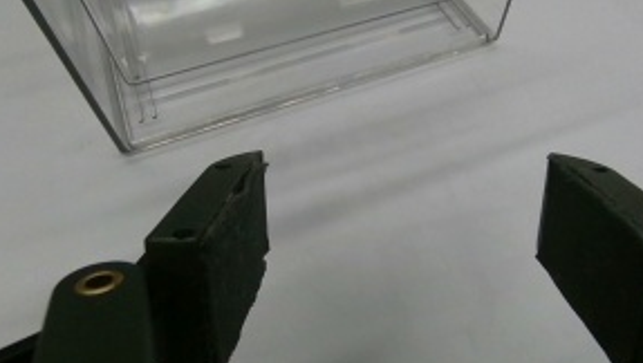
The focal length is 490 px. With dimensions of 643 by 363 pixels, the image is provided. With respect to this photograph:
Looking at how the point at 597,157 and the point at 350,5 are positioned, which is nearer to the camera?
the point at 597,157

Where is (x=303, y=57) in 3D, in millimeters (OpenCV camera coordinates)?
(-7, -52, 201)

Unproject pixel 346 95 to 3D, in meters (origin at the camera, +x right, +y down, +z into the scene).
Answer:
(0.010, -0.034, 0.189)

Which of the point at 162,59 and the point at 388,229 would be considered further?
the point at 162,59

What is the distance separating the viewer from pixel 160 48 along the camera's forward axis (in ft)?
0.675

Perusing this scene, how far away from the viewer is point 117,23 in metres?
0.215

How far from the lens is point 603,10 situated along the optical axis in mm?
213

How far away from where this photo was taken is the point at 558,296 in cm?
14.4

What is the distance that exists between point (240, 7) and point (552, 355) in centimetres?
18.3

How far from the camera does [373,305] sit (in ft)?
0.476

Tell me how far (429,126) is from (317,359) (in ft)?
0.301

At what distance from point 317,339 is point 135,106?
0.112m

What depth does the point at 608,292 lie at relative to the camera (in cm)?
7.3

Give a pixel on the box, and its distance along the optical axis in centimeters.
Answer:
[263,1], 22.1 centimeters

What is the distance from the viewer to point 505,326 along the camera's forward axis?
140mm

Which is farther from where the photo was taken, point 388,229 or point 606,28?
point 606,28

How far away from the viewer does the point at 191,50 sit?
0.671 ft

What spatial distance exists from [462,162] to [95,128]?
0.135 metres
